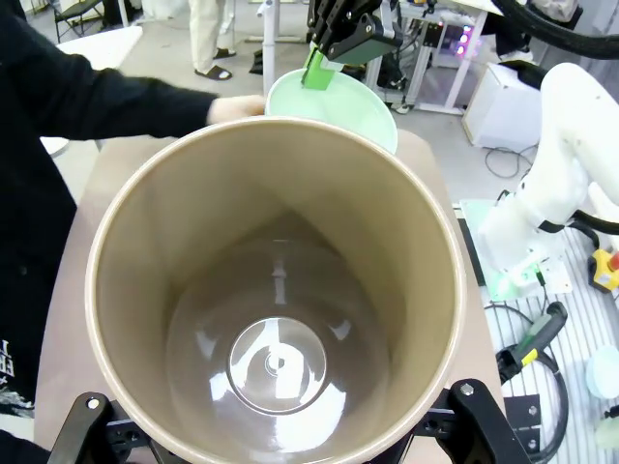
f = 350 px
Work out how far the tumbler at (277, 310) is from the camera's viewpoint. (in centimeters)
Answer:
16.0 centimeters
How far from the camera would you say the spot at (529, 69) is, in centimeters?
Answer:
151.5 centimeters
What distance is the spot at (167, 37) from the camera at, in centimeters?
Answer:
259.1 centimeters
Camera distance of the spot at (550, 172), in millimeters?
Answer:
453 millimeters
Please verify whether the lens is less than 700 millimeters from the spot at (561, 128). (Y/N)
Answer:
Y
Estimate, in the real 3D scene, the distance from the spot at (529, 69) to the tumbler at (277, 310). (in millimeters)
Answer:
2114 millimeters
